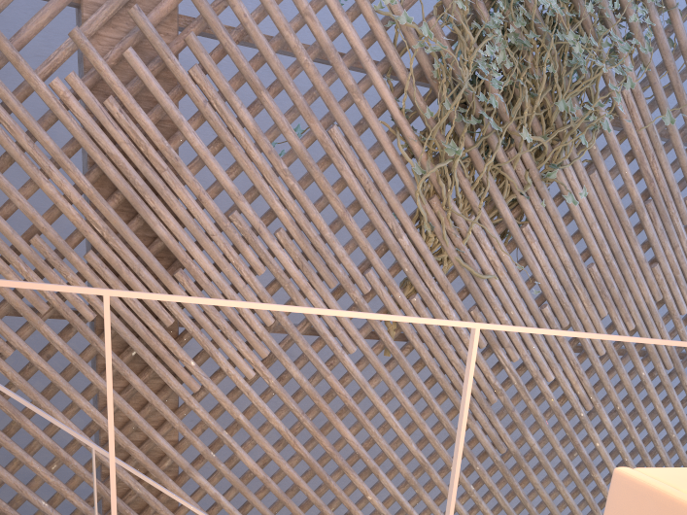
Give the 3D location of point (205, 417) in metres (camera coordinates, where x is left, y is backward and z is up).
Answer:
(0.45, -2.62, -0.48)

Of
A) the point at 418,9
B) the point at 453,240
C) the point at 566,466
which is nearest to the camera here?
the point at 453,240

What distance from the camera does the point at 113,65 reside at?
8.46 feet

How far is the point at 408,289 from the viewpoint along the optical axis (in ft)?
9.57

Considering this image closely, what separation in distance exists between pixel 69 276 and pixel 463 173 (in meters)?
1.28

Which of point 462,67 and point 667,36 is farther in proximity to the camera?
point 667,36

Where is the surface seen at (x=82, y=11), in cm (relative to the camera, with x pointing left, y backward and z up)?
(67, -258, 58)

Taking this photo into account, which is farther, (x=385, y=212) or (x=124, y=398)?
(x=385, y=212)

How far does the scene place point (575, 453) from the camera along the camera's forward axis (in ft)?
10.8

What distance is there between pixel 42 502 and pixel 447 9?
1878 millimetres

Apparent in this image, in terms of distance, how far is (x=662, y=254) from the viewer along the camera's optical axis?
3.28m

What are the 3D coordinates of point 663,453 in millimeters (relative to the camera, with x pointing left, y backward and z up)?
(-1388, -3397, -774)

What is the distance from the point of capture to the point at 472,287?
9.75ft

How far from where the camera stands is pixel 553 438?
10.4ft

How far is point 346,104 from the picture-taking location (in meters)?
2.83

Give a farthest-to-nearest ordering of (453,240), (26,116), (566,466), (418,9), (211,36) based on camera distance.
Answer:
(418,9) > (566,466) > (453,240) > (211,36) > (26,116)

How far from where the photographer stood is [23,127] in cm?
391

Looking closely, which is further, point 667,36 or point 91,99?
point 667,36

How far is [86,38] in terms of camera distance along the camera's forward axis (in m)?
2.50

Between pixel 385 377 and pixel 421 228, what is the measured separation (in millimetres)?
499

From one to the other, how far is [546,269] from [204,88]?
50.6 inches

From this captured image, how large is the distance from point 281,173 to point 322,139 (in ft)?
0.53

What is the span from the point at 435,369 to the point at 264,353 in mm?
632
